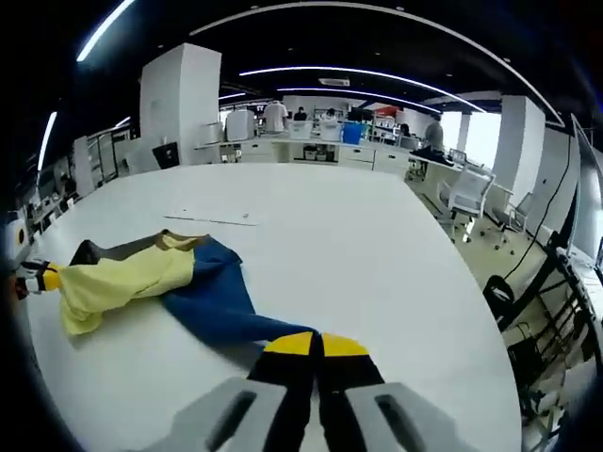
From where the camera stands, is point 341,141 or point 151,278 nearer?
point 151,278

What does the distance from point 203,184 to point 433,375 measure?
2.778 feet

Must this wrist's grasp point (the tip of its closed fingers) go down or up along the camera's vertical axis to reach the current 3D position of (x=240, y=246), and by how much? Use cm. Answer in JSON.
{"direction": "up", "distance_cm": 4.6}

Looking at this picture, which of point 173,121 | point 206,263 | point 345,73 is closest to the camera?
point 206,263

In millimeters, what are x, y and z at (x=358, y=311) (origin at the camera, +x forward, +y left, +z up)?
(238, -58, -89)

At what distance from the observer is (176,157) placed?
6.867 ft

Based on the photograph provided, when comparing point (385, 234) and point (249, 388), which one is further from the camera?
point (385, 234)

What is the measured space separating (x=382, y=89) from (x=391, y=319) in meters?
7.082

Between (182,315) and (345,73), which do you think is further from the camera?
(345,73)

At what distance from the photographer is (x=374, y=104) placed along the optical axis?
5.291m

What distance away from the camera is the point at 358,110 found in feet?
15.796

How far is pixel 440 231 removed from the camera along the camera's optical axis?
43.1 cm

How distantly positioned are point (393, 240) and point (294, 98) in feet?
23.171

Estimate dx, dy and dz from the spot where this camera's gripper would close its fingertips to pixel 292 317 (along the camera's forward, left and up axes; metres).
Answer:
(0.100, 0.036, -0.038)

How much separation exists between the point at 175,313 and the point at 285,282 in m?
0.163

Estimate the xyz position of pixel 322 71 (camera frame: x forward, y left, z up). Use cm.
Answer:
(409.2, -28.1, 483.3)

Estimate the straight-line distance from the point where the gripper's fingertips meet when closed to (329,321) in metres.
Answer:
0.105

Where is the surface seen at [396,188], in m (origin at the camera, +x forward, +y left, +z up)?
(0.681, -0.313, 0.197)

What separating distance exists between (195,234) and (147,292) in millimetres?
193

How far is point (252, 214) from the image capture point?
453mm

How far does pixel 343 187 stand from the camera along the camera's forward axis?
0.641 metres

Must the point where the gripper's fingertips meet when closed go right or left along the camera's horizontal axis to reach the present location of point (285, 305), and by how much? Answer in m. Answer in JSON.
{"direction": "left", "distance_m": 0.047}

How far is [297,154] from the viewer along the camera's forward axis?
14.259 feet

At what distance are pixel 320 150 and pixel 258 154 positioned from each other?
2796mm

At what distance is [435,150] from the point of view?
195.6cm

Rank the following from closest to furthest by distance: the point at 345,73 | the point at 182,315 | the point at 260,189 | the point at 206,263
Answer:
1. the point at 182,315
2. the point at 206,263
3. the point at 260,189
4. the point at 345,73

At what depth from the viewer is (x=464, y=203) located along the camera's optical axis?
1621 mm
